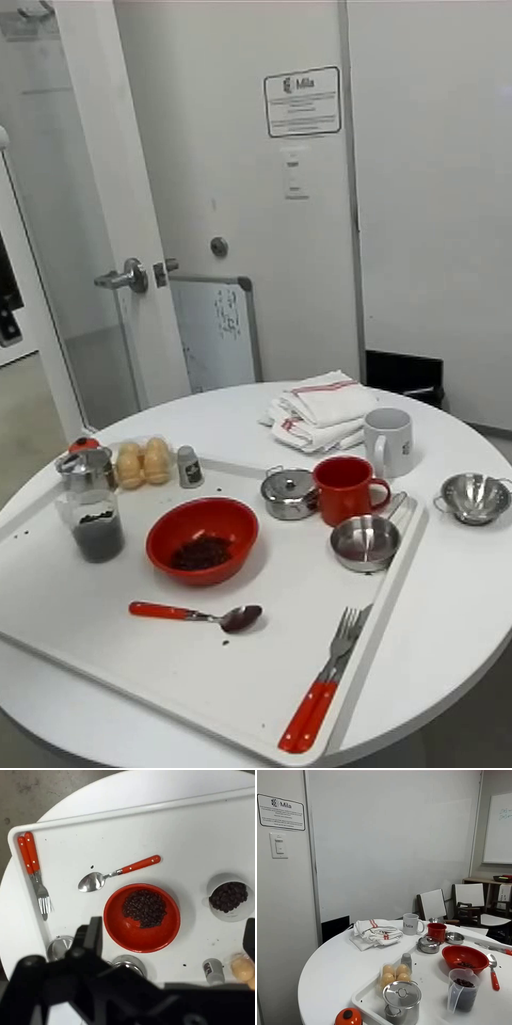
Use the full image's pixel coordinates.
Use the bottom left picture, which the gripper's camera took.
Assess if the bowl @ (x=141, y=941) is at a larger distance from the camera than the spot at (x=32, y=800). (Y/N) N.
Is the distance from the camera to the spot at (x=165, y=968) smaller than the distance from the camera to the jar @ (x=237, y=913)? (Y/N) N.
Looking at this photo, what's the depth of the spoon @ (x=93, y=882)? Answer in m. Approx. 0.615 meters.
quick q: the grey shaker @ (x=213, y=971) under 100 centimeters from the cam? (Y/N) Y.
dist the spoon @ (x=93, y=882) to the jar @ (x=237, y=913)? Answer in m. Approx. 0.332 meters.
